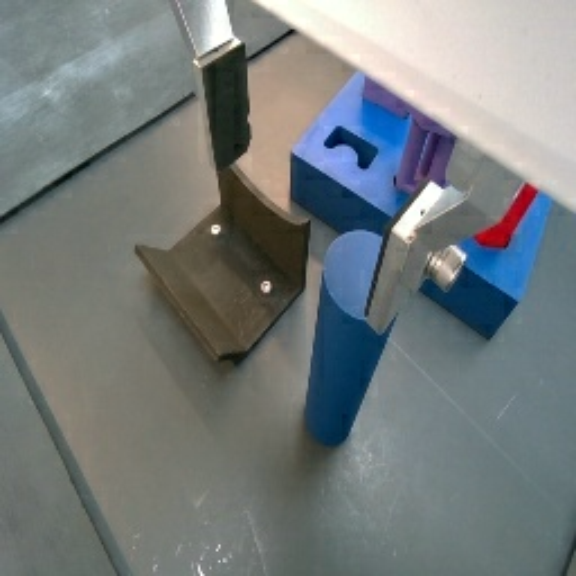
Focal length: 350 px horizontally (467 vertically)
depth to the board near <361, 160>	379 mm
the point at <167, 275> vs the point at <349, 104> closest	the point at <167, 275>
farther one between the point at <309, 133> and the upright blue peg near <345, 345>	the point at <309, 133>
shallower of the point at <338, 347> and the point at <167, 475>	the point at <338, 347>
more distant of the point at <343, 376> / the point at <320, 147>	the point at <320, 147>
